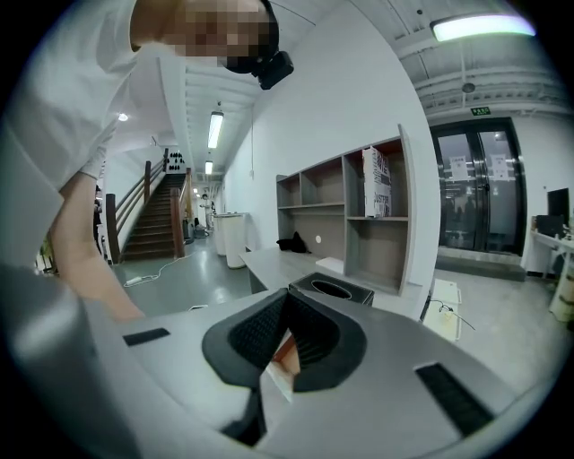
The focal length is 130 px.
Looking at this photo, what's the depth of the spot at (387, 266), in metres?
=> 0.512 m.
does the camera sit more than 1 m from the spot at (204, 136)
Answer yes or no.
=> Yes.
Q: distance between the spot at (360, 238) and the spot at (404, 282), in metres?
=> 0.292 m.
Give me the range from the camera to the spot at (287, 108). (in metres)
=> 1.022 m.
